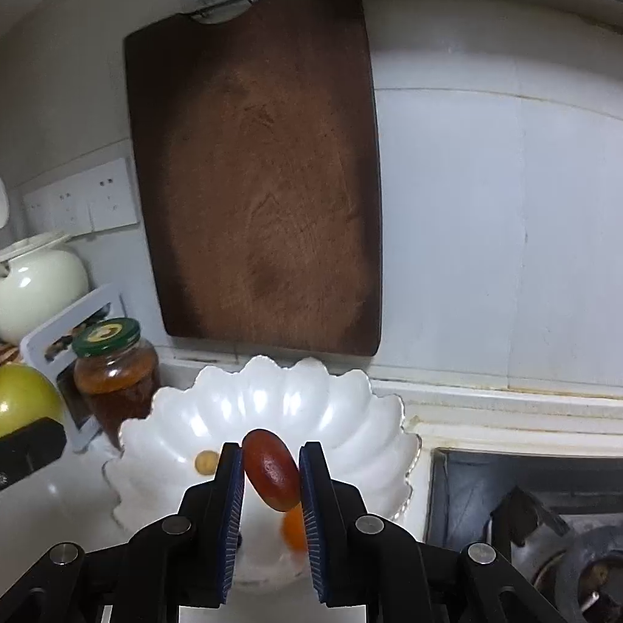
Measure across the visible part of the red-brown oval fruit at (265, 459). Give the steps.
Actual size ≈ 3.0 cm
Opposite edges: (251, 430), (290, 509)
Size in pixels = √((290 - 251)² + (509 - 430)²) = 88 px
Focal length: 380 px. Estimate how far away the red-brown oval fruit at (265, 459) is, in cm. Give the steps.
Depth = focal length · actual size / size in pixels = 380 · 3.0 / 88 = 13.0 cm
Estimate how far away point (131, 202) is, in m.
0.425
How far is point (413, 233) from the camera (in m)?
0.335
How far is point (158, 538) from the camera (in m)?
0.069
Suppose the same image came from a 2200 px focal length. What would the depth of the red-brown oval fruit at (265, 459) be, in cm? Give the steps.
Depth = focal length · actual size / size in pixels = 2200 · 3.0 / 88 = 75.0 cm
